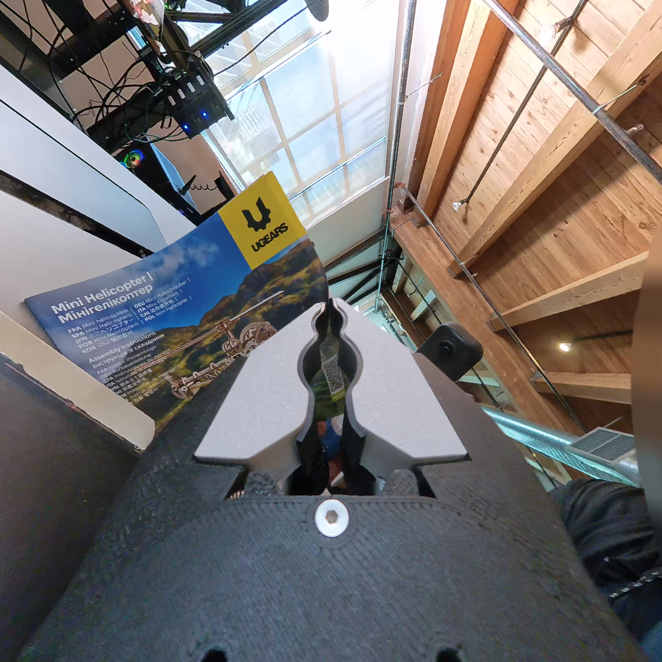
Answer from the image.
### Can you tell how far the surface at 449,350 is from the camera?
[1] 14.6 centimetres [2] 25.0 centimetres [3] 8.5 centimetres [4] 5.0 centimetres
[2]

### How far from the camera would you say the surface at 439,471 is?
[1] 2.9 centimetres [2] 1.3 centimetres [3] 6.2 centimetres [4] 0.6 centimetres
[3]

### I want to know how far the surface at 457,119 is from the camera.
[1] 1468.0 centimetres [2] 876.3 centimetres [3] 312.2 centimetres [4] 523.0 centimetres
[3]

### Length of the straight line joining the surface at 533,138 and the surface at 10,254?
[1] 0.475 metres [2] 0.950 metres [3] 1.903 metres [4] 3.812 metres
[4]

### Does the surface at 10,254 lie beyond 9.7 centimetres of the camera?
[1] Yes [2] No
[1]

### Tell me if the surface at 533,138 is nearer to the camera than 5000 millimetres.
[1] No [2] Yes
[2]

